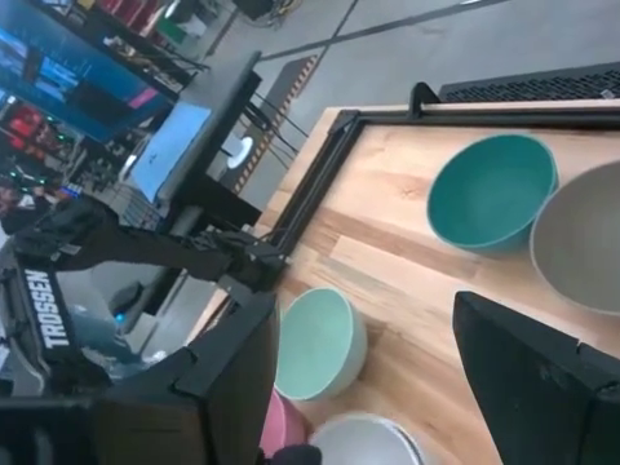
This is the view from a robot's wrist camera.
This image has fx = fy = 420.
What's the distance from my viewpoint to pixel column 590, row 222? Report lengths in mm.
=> Approximately 395 mm.
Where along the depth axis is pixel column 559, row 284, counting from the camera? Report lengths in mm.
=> It's roughly 370 mm from the lens.
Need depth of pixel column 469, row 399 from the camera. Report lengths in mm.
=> 439 mm.
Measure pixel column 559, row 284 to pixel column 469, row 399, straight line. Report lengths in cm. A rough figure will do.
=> Just about 16 cm.
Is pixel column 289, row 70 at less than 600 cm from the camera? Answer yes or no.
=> yes
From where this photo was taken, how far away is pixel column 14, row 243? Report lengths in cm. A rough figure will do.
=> About 40 cm from the camera.
